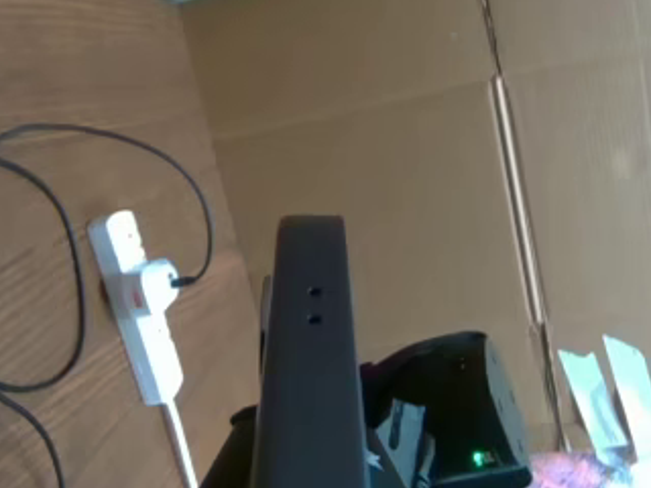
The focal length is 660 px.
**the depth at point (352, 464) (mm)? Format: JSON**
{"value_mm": 73}

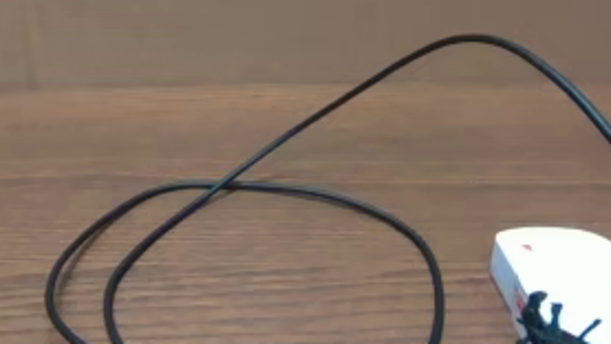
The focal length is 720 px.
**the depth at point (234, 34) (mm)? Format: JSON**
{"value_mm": 616}

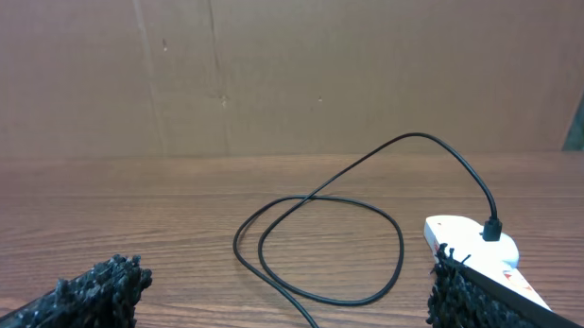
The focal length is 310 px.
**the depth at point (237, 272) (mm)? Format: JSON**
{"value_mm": 350}

